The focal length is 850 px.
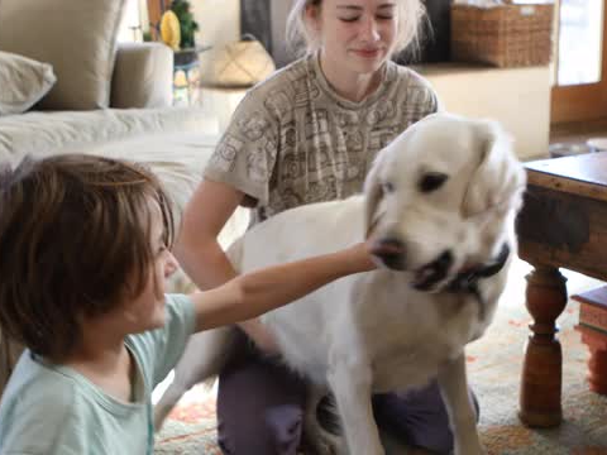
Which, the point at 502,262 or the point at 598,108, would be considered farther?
the point at 598,108

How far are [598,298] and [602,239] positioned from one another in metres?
0.39

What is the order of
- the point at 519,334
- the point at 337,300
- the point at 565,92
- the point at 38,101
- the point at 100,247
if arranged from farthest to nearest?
the point at 565,92, the point at 38,101, the point at 519,334, the point at 337,300, the point at 100,247

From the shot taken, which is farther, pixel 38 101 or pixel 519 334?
pixel 38 101

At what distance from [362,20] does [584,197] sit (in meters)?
0.49

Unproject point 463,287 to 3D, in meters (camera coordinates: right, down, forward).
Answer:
(0.23, 0.09, 1.23)

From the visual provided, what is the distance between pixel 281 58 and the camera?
408 centimetres

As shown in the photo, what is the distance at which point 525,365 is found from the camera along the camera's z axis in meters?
1.75

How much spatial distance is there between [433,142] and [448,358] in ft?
1.22

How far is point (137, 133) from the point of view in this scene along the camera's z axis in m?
2.50

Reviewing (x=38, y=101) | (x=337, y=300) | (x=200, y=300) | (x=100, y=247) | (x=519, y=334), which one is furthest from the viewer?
(x=38, y=101)

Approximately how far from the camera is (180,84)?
3677mm

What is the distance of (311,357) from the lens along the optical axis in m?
1.43

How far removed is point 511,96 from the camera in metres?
4.53

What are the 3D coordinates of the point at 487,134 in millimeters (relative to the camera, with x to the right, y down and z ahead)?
(246, -124, 1142)

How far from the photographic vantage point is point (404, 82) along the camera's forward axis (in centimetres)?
154

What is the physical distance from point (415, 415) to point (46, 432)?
37.9 inches

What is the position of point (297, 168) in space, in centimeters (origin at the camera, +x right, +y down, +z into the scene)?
(-1, -10, 150)

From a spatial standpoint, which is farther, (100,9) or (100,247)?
(100,9)

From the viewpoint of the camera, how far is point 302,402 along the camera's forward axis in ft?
5.28

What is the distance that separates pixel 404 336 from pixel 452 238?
20 cm

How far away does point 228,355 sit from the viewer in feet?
5.23

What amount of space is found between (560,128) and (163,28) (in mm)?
2746
